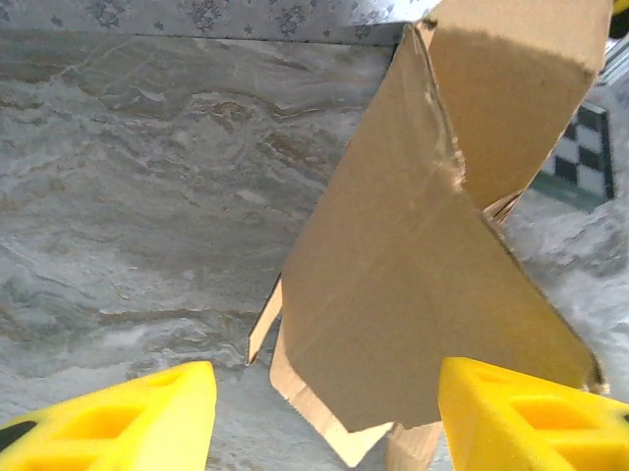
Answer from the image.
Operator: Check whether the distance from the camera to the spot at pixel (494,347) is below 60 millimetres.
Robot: No.
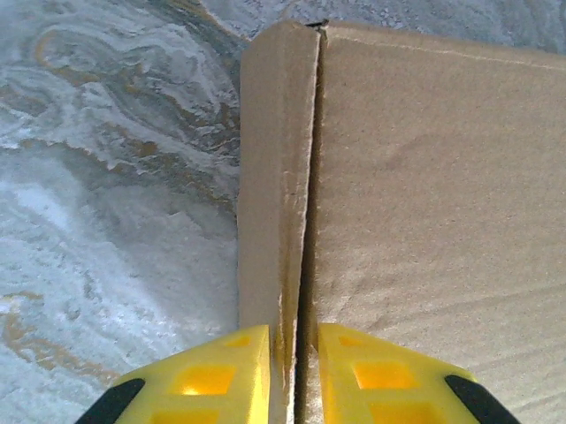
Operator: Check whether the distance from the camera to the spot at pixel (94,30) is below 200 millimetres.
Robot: Yes.
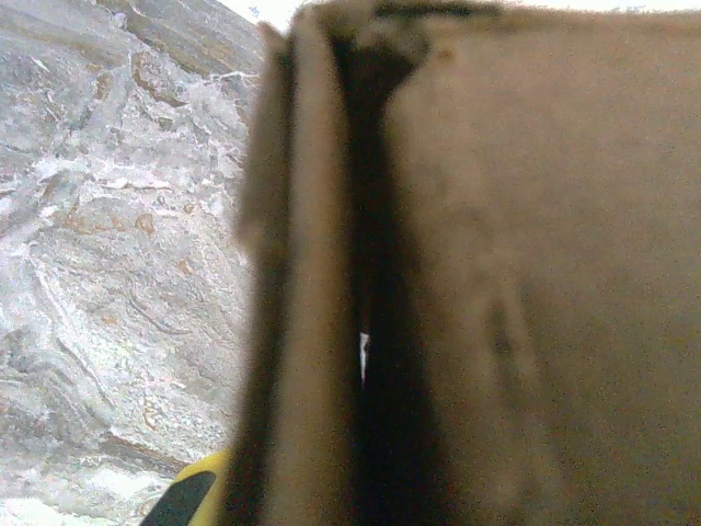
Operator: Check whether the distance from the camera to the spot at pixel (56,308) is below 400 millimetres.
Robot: Yes.
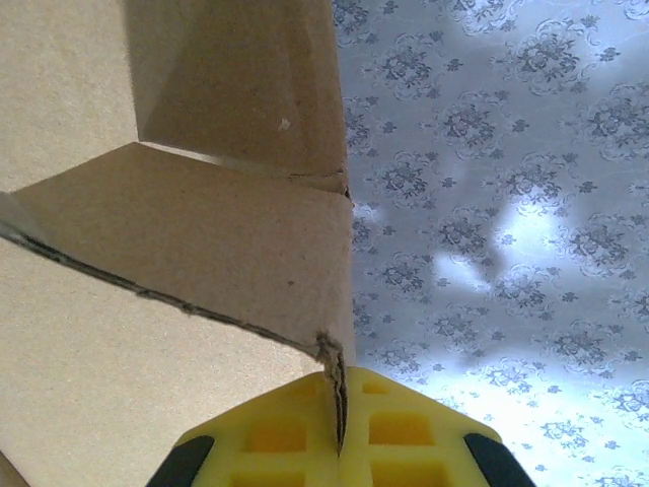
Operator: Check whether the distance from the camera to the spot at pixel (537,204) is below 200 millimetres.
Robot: No.
